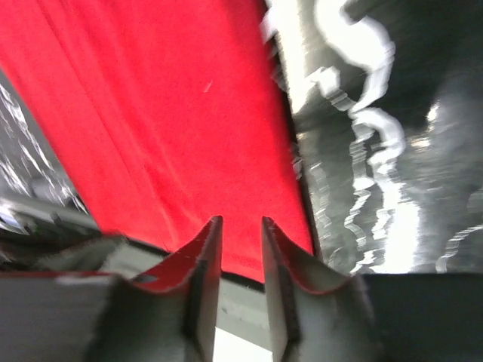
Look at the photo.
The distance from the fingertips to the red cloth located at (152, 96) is 3.9 in.
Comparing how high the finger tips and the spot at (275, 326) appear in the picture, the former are higher.
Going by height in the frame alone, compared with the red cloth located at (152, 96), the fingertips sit lower.
